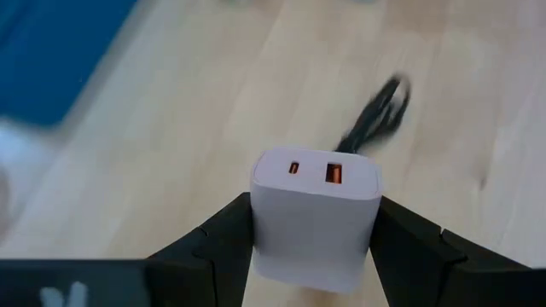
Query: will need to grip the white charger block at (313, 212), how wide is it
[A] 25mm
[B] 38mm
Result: [B]
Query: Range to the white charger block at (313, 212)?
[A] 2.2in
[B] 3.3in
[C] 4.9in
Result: [B]
